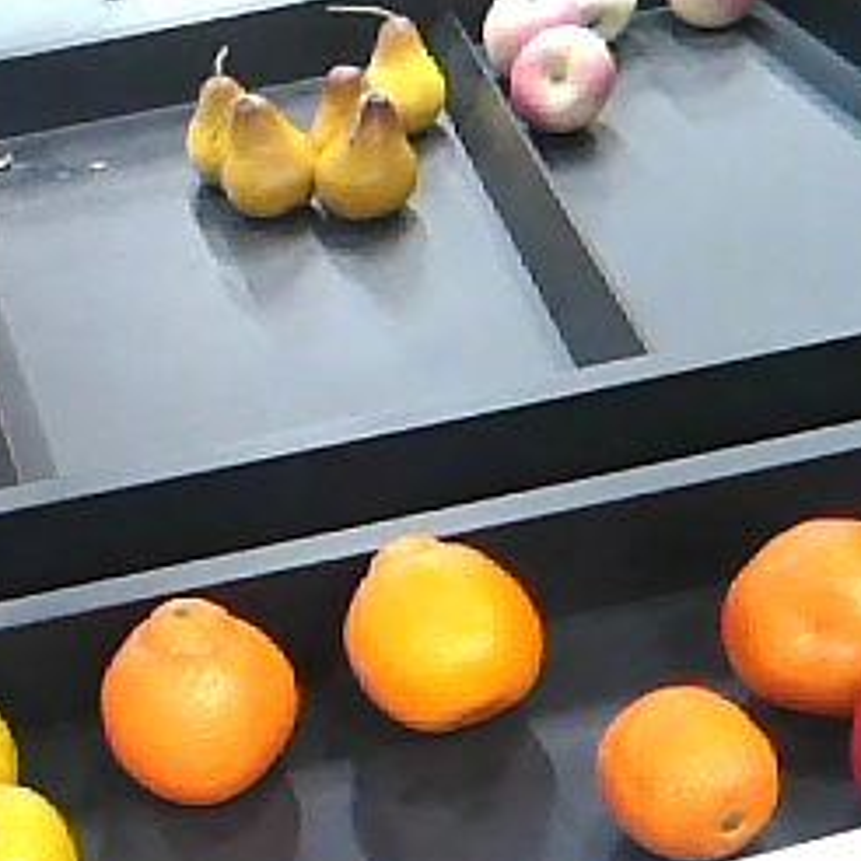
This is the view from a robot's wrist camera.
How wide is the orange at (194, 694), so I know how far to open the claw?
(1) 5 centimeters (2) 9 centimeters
(2) 9 centimeters

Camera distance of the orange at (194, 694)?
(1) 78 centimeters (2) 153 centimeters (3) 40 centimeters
(1) 78 centimeters

